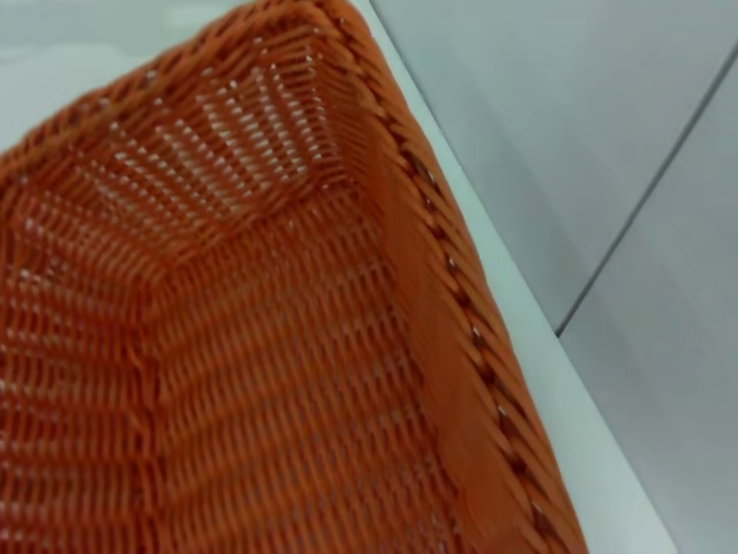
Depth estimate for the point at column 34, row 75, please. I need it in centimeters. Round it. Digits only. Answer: 53
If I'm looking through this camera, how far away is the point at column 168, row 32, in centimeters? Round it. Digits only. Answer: 55
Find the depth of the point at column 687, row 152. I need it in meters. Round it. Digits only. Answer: 0.26
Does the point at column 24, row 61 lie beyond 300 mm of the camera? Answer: yes
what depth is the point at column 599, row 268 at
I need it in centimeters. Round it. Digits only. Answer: 33
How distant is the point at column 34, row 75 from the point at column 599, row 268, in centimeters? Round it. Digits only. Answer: 44
